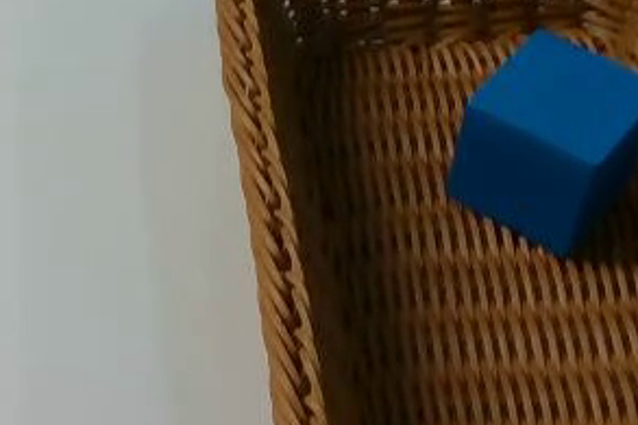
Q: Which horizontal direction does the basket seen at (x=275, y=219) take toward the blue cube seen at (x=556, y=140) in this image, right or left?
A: right
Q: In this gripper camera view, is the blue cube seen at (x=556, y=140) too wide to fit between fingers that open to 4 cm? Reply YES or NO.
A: YES
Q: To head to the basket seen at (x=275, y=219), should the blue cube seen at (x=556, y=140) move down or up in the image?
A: down
